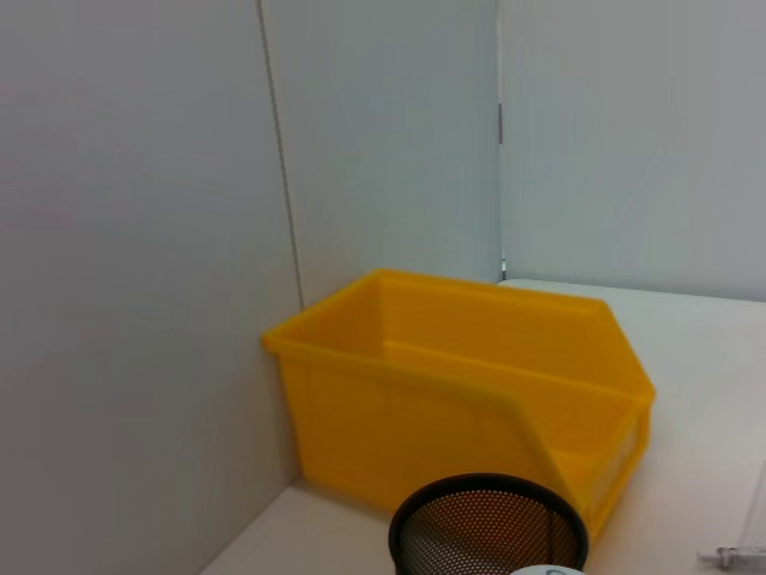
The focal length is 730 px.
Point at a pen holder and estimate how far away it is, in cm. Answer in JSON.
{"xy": [488, 527], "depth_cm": 34.6}
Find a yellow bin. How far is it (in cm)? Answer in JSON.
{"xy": [479, 395], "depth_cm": 38.7}
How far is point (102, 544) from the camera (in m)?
0.381
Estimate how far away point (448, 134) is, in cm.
69.6
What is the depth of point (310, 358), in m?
0.453
